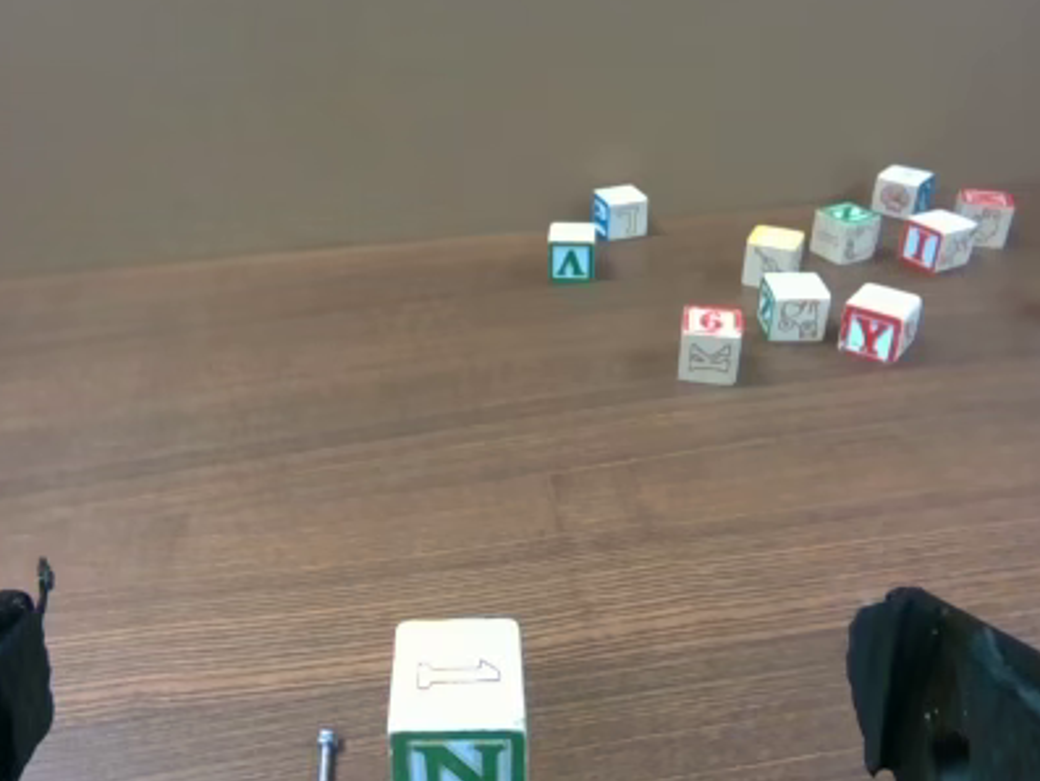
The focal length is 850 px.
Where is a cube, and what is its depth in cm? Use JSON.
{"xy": [878, 313], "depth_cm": 44.9}
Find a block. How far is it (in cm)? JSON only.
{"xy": [454, 693], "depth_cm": 18.8}
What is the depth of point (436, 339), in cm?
50.5
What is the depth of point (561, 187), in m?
0.627
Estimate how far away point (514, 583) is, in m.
0.335
